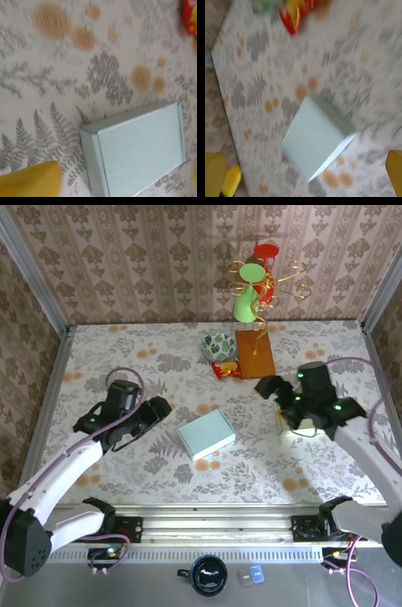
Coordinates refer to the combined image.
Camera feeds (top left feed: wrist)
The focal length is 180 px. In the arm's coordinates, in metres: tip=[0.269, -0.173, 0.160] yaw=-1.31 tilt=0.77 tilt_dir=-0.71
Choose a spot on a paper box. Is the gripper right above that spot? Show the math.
Paper box: pixel (136, 148)
Going straight down, the gripper lands at: (46, 128)
Offset right in the image: about 0.098 m
Offset up in the image: about -0.032 m
Image right, in the arm's axes = (cos(yaw), sin(yaw)) = (cos(-1.31), sin(-1.31)) = (0.258, -0.966)
Image up, in the arm's axes = (-sin(yaw), cos(yaw)) = (0.966, 0.258)
Move = offset right * image right + offset up * image up = 0.098 * (0.258, -0.966) + (-0.032) * (0.966, 0.258) = (-0.006, -0.103) m
Target = tip + move = (0.269, -0.173) + (-0.006, -0.103) = (0.263, -0.276) m
Distance to move = sqrt((-0.006)^2 + (-0.103)^2) = 0.103 m
Lined up (within 0.02 m)? 0.103 >= 0.02, so no
